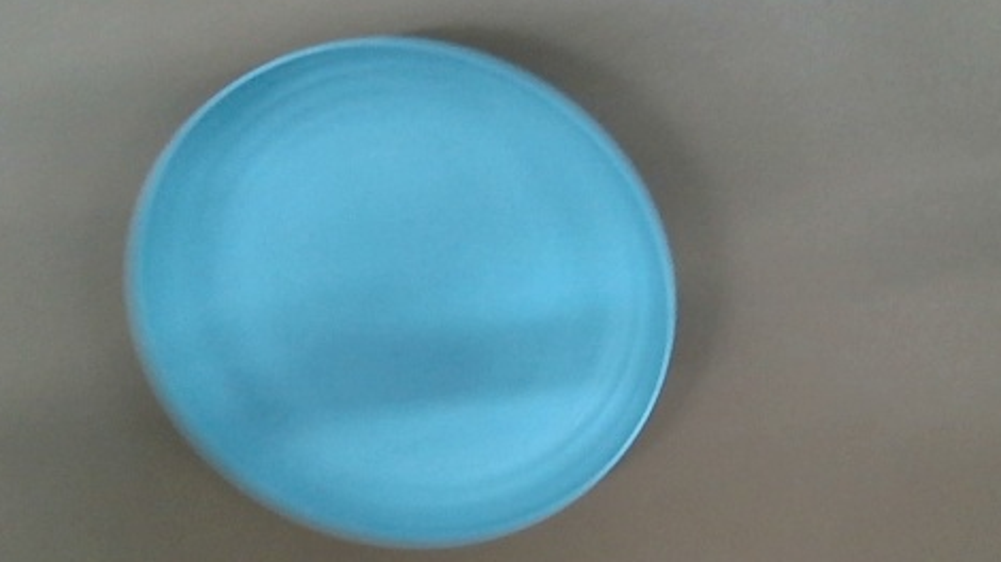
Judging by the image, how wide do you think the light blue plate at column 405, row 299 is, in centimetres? 20.9 cm
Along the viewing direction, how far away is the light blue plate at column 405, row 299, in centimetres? 32.8 cm
